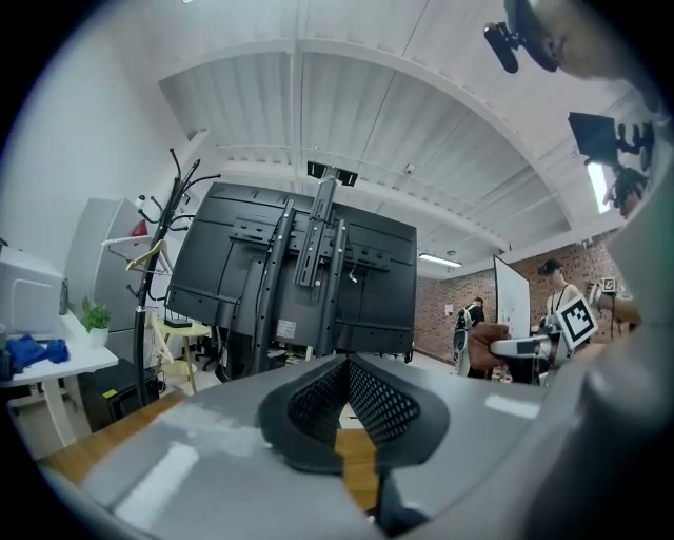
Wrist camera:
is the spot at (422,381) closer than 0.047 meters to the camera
no
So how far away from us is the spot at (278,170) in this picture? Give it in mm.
1727 millimeters
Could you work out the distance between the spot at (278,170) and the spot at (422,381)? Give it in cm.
229.2 centimeters
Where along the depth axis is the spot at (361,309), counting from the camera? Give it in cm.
65.0 centimeters
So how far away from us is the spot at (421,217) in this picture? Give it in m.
2.259 meters
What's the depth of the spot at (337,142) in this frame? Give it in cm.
139.4 centimeters
